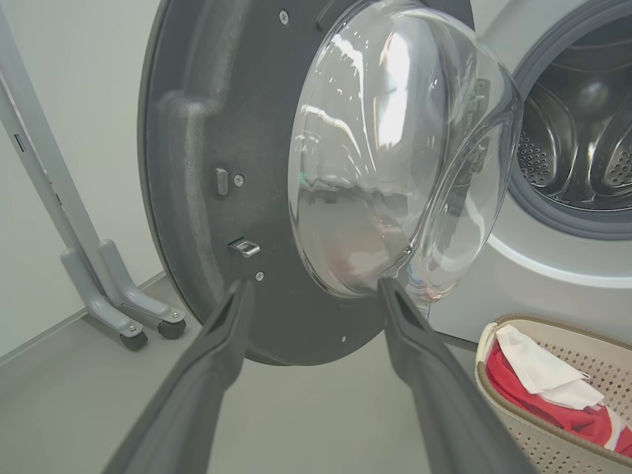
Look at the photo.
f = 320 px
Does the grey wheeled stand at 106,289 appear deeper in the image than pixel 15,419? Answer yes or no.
yes
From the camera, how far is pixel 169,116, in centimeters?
16.6
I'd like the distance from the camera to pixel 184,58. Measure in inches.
6.2
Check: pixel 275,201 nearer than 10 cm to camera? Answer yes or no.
no
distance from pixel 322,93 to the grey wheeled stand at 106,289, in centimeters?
78.5
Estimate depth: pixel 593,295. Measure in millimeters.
494
